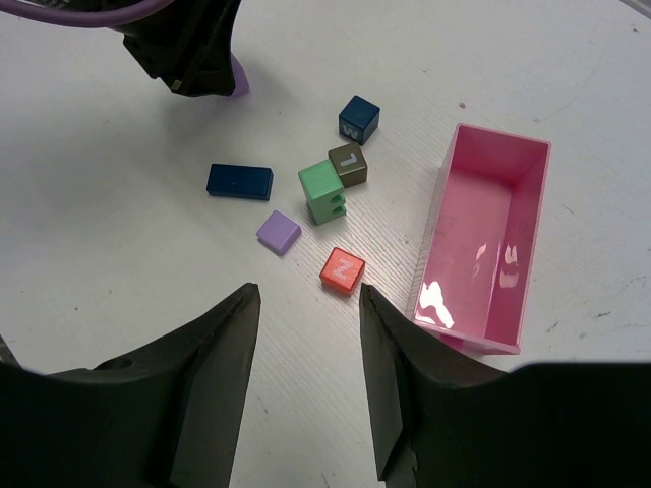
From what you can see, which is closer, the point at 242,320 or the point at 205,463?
the point at 205,463

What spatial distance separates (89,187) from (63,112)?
10.3cm

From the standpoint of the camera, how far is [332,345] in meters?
0.346

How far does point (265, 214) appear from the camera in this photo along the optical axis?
384 millimetres

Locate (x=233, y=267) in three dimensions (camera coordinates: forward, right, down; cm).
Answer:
(37.1, -8.6, 1.7)

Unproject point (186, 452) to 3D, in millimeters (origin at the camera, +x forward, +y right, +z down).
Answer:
(74, -26, 38)

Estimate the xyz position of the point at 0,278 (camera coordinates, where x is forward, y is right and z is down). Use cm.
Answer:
(38.3, -31.7, 2.7)

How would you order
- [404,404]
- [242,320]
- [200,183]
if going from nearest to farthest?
[404,404]
[242,320]
[200,183]

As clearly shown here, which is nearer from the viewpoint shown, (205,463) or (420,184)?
(205,463)

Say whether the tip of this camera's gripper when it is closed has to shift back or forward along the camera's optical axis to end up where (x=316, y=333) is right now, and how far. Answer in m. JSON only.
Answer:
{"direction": "forward", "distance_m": 0.200}

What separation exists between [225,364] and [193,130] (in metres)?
0.368

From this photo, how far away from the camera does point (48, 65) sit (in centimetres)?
45.3

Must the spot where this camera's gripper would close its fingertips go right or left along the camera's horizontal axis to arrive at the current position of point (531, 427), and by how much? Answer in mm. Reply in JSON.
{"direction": "right", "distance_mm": 24}

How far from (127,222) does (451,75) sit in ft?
1.190

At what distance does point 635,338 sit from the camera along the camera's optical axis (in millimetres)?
333

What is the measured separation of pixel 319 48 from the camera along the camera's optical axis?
43.5 cm

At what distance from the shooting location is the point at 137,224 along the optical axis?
1.279 ft

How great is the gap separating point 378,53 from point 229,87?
0.547ft

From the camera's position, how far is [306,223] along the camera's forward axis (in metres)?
0.379

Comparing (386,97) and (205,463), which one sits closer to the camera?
(205,463)

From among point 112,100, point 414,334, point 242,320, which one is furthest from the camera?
point 112,100

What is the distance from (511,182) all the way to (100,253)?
1.302 feet

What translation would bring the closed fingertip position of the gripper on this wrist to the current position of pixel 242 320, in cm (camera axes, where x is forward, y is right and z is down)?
(-2.8, -1.9, 0.5)

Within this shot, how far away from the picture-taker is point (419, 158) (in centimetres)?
39.1

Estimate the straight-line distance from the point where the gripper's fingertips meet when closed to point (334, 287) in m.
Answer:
0.194

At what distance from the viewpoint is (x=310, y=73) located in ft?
1.399

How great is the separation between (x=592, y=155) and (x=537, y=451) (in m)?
0.436
